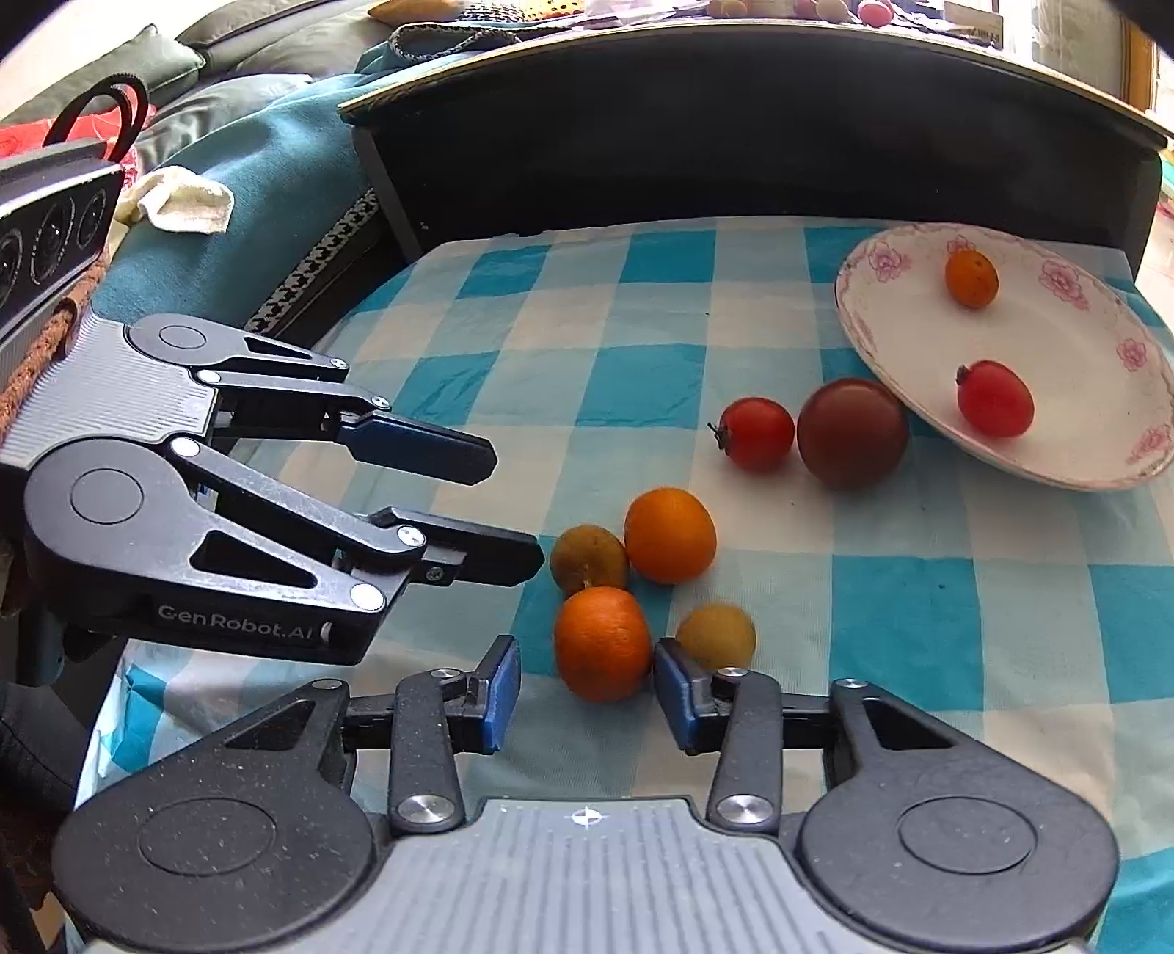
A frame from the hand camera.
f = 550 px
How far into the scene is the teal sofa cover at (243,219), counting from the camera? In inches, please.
12.5 inches.
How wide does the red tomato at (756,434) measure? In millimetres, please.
31 millimetres.
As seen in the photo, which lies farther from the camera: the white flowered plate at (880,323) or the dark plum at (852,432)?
The white flowered plate.
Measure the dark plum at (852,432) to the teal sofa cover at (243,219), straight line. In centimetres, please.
44.4 centimetres.
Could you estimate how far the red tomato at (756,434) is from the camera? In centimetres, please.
19.4 centimetres.
